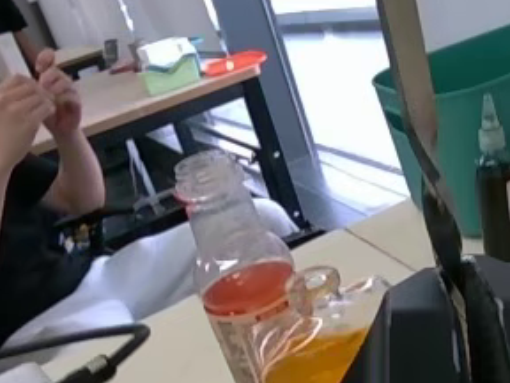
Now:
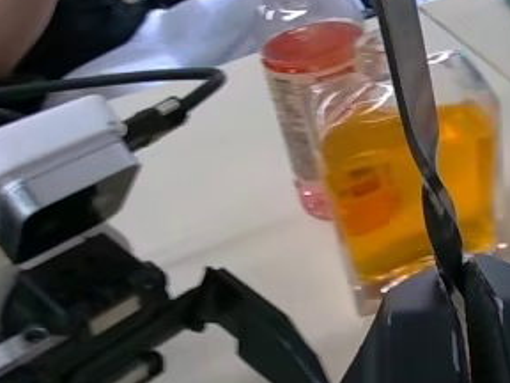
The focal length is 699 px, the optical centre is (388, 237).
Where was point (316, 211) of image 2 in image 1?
out of view
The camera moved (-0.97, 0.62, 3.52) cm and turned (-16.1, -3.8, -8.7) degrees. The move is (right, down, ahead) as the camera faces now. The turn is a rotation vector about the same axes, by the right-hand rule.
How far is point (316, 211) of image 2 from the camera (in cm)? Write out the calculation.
Same point in image 1: out of view, so can't triangulate
Depth by eye ≈ 44.8 cm
